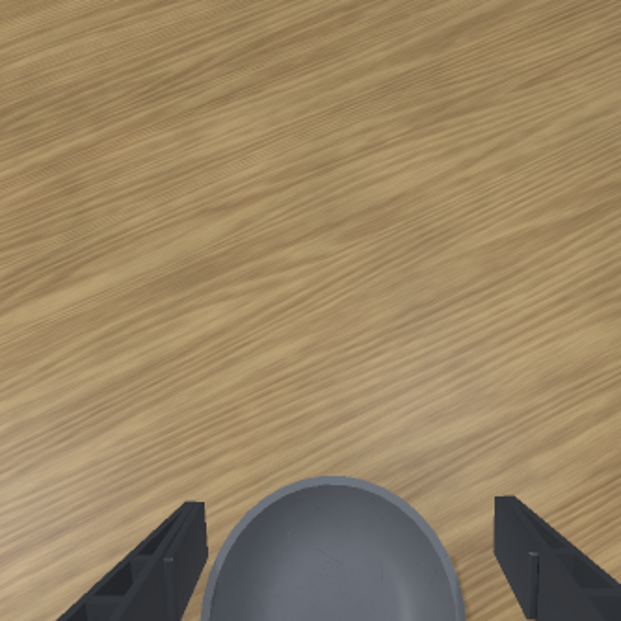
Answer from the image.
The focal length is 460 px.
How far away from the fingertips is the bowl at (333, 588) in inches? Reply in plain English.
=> It measures 2.3 inches.
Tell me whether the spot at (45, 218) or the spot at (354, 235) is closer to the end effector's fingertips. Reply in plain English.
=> That's the spot at (354, 235).
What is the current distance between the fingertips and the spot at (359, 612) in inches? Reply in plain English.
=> Approximately 2.4 inches.
